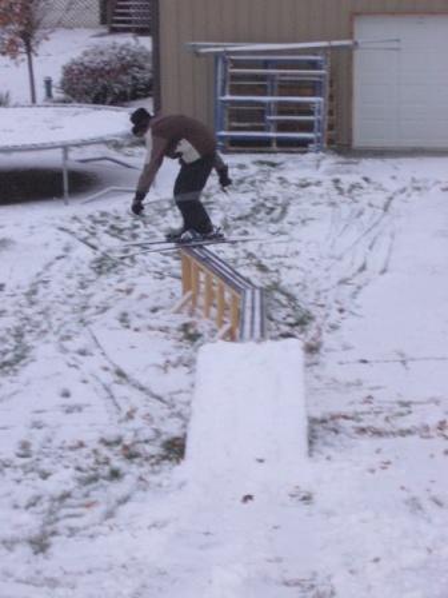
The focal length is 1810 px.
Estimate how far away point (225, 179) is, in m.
18.390
